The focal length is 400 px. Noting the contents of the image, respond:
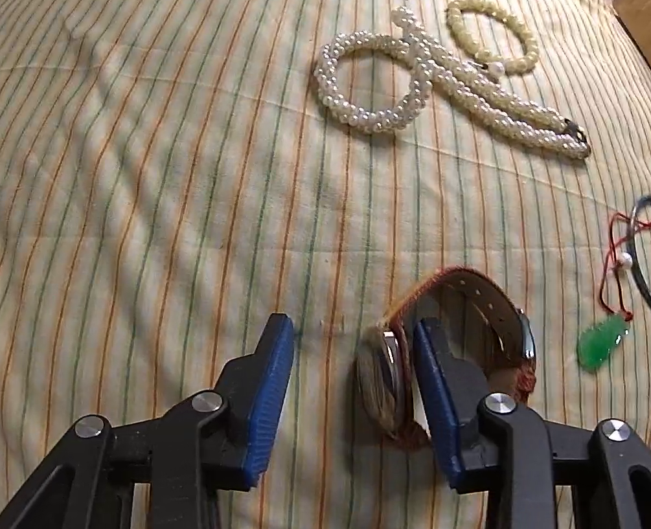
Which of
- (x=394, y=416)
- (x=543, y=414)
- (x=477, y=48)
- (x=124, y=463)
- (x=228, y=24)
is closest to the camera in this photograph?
(x=124, y=463)

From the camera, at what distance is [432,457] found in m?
0.119

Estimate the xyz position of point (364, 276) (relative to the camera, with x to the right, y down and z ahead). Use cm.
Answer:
(1.3, 0.4, 13.4)

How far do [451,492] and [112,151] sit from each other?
0.171 m

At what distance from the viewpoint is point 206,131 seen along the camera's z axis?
0.454 ft

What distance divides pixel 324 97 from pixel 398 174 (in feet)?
0.142

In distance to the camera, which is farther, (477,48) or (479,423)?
(477,48)

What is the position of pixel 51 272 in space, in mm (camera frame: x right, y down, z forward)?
(-95, 5, 115)

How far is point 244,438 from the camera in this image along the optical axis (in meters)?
0.074

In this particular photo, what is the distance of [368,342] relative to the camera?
118 mm

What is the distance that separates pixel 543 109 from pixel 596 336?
11.1cm

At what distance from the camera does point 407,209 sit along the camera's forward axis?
0.143 meters

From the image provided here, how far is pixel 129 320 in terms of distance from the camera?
0.382ft

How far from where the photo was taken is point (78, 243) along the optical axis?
119 mm

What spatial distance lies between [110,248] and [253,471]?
89 millimetres

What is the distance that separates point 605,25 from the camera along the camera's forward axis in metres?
0.223

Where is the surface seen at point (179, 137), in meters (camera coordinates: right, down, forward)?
(-0.055, -0.046, 0.136)

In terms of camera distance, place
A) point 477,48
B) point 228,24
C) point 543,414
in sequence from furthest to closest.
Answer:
1. point 477,48
2. point 228,24
3. point 543,414

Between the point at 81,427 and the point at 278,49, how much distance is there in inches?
6.24

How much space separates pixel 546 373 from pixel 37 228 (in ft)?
0.646

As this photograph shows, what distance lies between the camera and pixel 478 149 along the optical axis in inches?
6.16

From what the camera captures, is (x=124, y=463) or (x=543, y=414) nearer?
(x=124, y=463)

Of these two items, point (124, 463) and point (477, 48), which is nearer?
point (124, 463)
